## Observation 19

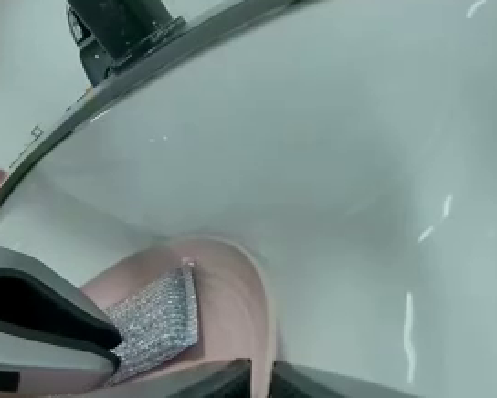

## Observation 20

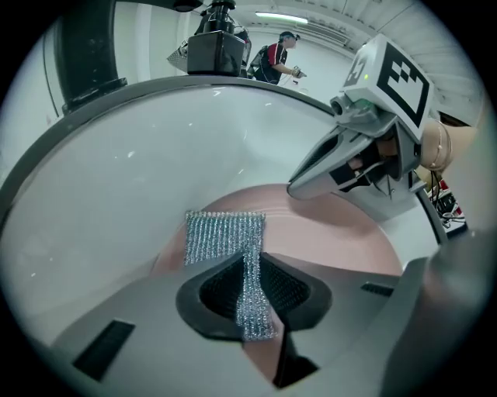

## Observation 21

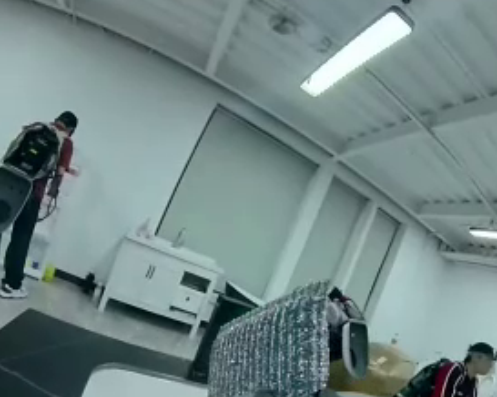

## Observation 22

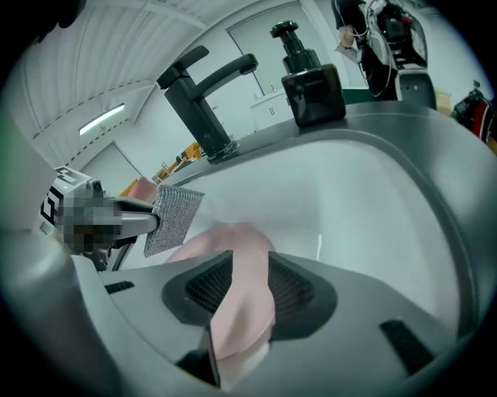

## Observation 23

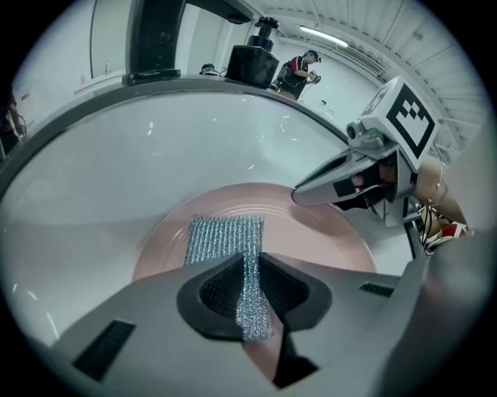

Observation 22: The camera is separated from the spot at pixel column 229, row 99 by 2.063 metres.
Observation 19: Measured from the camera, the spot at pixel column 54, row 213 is 0.259 metres away.
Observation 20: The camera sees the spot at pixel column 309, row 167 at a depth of 0.117 metres.
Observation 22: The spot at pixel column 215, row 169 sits 0.198 metres from the camera.
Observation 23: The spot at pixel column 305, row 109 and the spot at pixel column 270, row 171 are 0.138 metres apart.
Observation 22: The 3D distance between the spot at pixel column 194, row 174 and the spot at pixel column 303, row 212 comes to 0.211 metres.
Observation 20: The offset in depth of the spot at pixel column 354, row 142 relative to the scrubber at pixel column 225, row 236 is -0.048 metres.
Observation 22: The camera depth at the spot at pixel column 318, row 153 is 0.127 metres.
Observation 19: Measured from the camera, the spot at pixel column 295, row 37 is 0.129 metres away.
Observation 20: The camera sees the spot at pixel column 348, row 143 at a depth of 0.083 metres.
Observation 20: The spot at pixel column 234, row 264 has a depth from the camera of 0.096 metres.
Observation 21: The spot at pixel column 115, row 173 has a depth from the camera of 2.878 metres.
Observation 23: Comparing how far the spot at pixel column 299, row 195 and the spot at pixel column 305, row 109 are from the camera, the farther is the spot at pixel column 305, row 109.
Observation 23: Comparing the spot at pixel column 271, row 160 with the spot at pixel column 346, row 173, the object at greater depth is the spot at pixel column 271, row 160.
